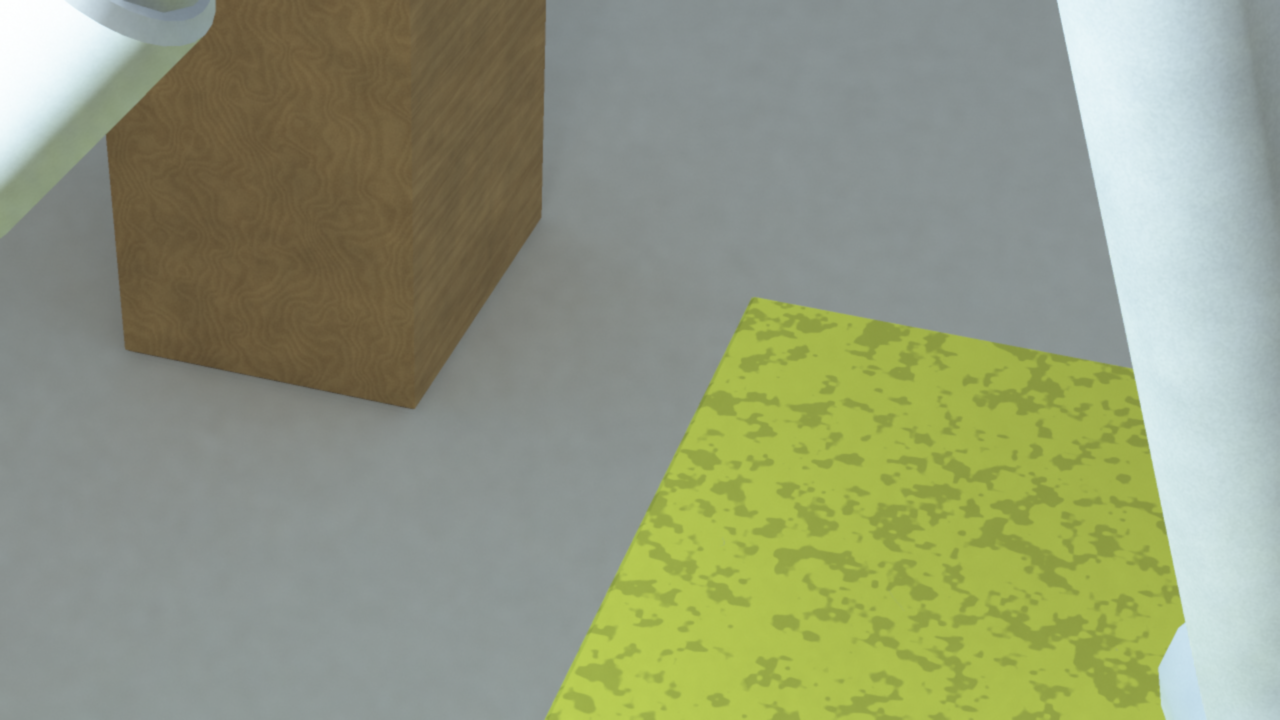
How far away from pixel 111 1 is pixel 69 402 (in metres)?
2.142

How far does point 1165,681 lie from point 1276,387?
0.410 ft

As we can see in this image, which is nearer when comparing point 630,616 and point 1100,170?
point 1100,170

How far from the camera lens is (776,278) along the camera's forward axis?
274.5 cm

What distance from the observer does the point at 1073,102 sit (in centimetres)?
312.7

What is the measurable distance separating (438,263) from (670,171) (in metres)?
0.527

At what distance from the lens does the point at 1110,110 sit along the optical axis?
1.512 feet

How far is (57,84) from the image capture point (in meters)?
0.416

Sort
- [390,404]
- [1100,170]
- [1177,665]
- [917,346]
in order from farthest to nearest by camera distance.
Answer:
1. [390,404]
2. [917,346]
3. [1177,665]
4. [1100,170]

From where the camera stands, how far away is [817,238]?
9.255ft

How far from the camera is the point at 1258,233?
468 mm

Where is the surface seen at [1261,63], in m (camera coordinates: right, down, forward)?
(0.113, -0.054, 0.450)

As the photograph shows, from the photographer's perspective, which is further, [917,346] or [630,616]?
[917,346]

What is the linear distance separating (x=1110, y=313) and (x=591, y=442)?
2.059 ft

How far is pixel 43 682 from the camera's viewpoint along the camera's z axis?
2141 millimetres

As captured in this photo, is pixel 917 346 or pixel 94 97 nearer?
pixel 94 97

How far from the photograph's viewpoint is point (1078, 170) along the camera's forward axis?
2979 millimetres

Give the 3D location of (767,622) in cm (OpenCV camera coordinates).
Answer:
(4.7, 9.7, 91.4)

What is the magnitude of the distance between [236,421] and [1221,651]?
6.599 feet

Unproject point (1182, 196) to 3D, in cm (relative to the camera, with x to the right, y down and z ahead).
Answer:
(10.2, -3.1, 46.4)

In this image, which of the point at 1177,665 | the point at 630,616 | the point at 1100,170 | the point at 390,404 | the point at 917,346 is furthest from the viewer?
the point at 390,404

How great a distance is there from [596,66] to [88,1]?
2.769 meters

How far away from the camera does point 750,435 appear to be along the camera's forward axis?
1.013m
